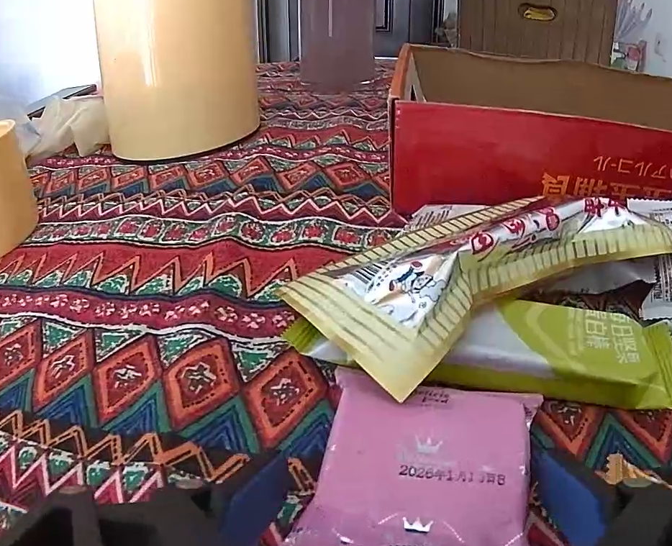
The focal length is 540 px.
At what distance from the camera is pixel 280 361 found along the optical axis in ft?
0.700

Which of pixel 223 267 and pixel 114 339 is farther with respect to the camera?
pixel 223 267

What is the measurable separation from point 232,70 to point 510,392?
350 mm

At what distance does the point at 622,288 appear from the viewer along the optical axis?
0.809ft

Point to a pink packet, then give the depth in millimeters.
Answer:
(421, 493), 136 millimeters

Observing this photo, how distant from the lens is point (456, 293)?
18.5 cm

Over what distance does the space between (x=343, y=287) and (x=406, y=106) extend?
130 mm

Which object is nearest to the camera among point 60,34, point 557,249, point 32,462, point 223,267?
point 32,462

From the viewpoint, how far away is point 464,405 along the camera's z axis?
0.163m

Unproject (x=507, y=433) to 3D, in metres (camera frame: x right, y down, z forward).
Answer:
(0.052, 0.049, 0.152)

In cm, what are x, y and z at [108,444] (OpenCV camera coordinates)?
(-8.7, 6.1, 18.2)

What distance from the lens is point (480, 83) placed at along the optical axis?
0.471m

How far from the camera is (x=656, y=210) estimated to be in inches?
9.31

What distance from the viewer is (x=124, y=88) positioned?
39.9 cm

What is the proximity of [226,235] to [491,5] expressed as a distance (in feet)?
3.714

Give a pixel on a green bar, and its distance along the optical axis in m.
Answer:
(565, 357), 0.180 m

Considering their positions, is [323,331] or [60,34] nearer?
[323,331]

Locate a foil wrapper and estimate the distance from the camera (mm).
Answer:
(479, 270), 197 mm

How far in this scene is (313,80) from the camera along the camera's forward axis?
1.960ft

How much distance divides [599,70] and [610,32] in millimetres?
845
